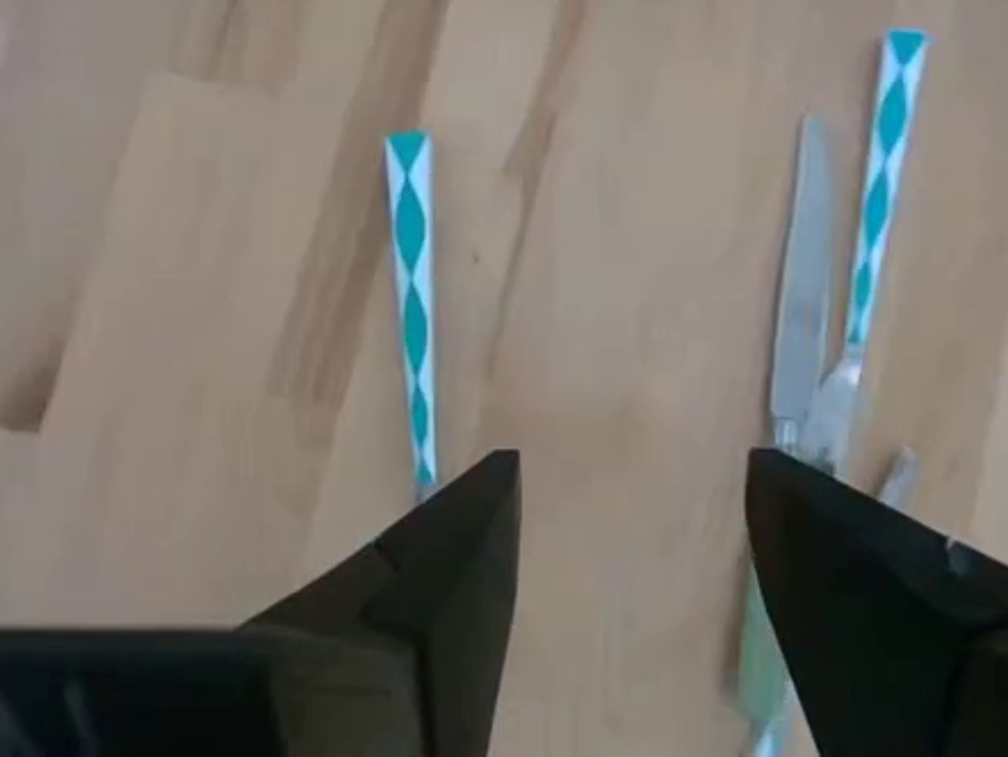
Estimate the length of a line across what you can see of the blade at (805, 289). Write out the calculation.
True size ≈ 10.9 cm
Opposite edges: (792, 420), (822, 125)
Apparent size = √((822 - 792)² + (420 - 125)²) = 297 px
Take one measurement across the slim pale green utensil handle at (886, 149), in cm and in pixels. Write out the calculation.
True size ≈ 12.3 cm
Opposite edges: (850, 350), (908, 29)
Apparent size = √((908 - 850)² + (350 - 29)²) = 326 px
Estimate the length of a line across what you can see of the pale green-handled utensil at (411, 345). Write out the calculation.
True size ≈ 11.5 cm
Opposite edges: (408, 131), (414, 466)
Apparent size = √((414 - 408)² + (466 - 131)²) = 335 px
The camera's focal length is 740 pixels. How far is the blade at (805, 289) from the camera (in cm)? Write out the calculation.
Depth = focal length × true size / apparent size = 740 × 10.9 / 297 = 27.2 cm
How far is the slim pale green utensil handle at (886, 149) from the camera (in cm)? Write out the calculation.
Depth = focal length × true size / apparent size = 740 × 12.3 / 326 = 27.9 cm
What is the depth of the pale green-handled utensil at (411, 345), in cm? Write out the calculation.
Depth = focal length × true size / apparent size = 740 × 11.5 / 335 = 25.4 cm
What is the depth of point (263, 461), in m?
0.250
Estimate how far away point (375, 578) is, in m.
0.066
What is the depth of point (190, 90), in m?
0.255
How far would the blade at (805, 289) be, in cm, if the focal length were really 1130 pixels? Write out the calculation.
Depth = focal length × true size / apparent size = 1130 × 10.9 / 297 = 41.5 cm
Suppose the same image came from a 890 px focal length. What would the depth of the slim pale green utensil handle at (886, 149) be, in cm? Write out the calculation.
Depth = focal length × true size / apparent size = 890 × 12.3 / 326 = 33.6 cm
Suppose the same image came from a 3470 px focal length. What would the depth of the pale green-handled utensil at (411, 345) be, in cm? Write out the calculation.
Depth = focal length × true size / apparent size = 3470 × 11.5 / 335 = 119.1 cm
